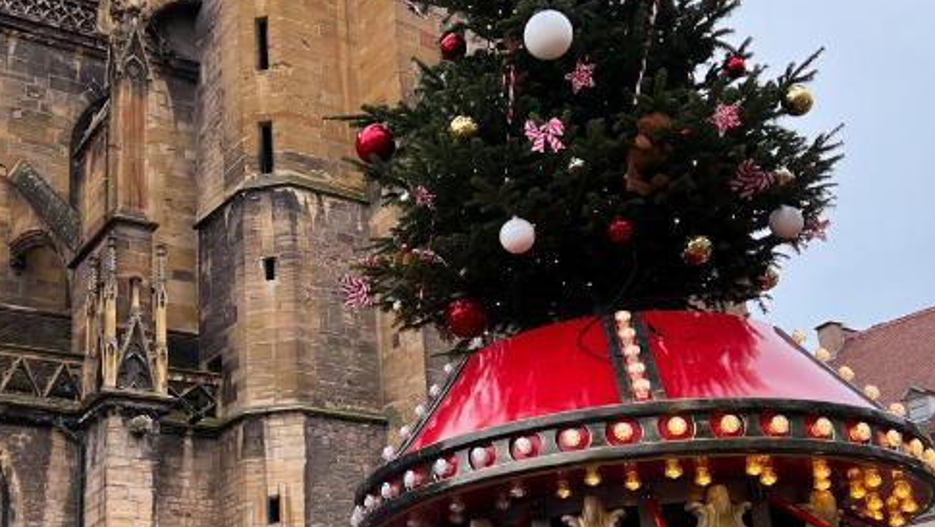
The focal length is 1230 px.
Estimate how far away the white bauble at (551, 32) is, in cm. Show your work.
Opposite edges: (548, 8), (548, 62)
True size: about 26.8 cm
Size in the image = 62 - 8 = 54 px
Depth = focal length * true size / size in the image = 1230 * 26.8 / 54 = 610.4 cm
